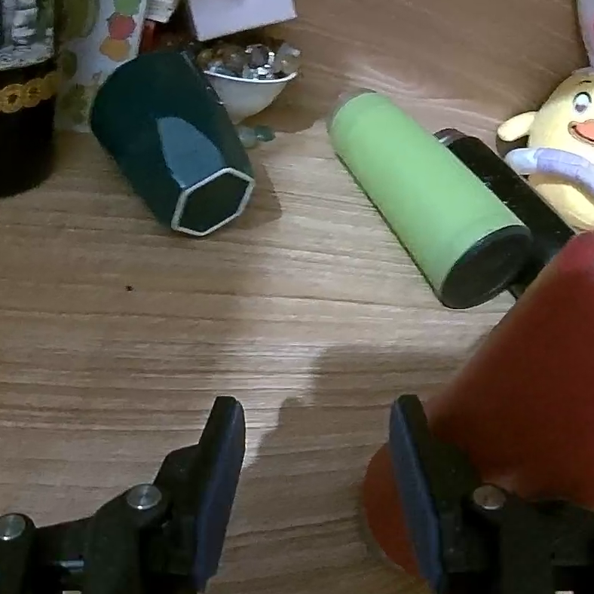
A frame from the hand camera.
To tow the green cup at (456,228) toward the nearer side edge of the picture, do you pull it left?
no
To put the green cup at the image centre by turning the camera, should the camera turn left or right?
right
